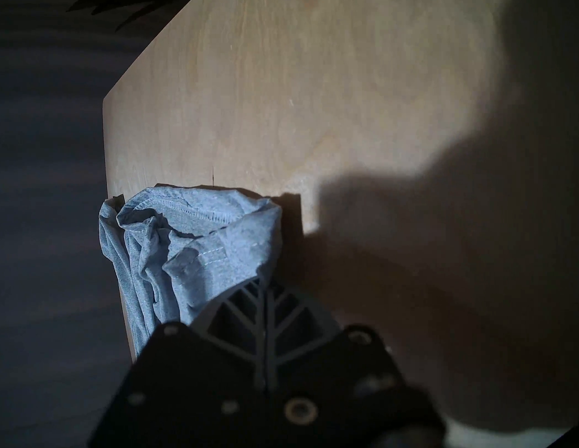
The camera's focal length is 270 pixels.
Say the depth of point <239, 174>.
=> 13.4 centimeters
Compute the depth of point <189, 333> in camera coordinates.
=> 7.7 centimeters
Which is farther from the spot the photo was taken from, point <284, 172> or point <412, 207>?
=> point <284, 172>
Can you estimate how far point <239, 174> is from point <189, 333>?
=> 8.1 centimeters
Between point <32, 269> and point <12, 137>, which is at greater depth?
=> point <32, 269>
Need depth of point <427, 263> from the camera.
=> 7.6 centimeters
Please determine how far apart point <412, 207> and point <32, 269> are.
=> 109.3 centimeters
